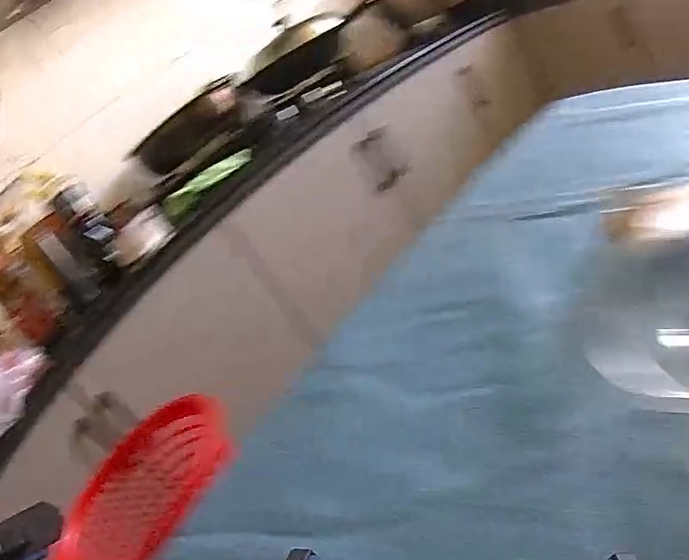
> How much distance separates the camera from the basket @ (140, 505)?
Its depth is about 470 millimeters.
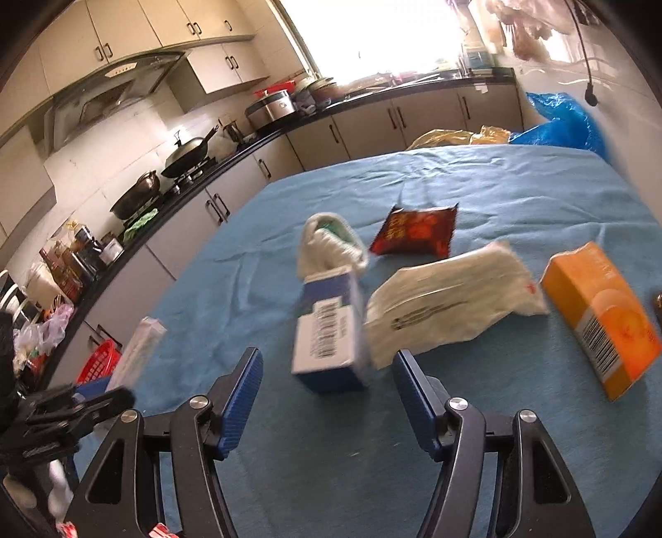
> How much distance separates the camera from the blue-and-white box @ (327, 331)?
Its depth is about 144 millimeters.
